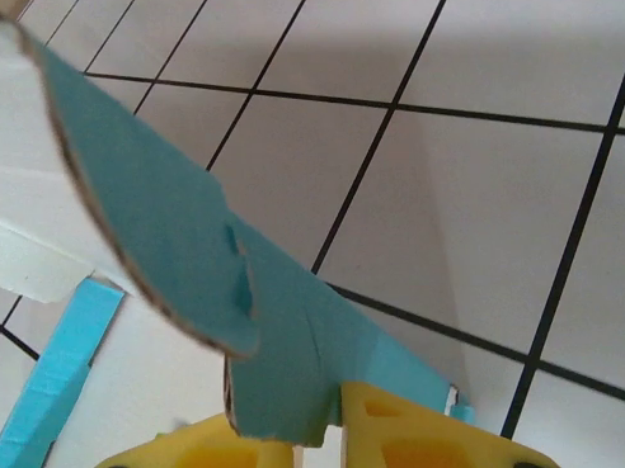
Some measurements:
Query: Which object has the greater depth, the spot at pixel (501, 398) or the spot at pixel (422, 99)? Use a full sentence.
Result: Ranking the spot at pixel (501, 398) and the spot at pixel (422, 99) by depth, the farther comes out as the spot at pixel (422, 99).
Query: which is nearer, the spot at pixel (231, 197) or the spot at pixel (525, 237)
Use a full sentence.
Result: From the camera's viewpoint, the closer of the spot at pixel (231, 197) and the spot at pixel (525, 237) is the spot at pixel (525, 237).
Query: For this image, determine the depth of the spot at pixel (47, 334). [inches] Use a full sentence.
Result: The camera is separated from the spot at pixel (47, 334) by 11.8 inches.
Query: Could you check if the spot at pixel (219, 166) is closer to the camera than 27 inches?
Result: Yes
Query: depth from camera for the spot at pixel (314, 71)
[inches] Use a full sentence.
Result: In this image, the depth of the spot at pixel (314, 71) is roughly 11.6 inches.
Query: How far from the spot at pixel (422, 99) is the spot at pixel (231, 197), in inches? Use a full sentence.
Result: The estimated distance from the spot at pixel (422, 99) to the spot at pixel (231, 197) is 4.5 inches.
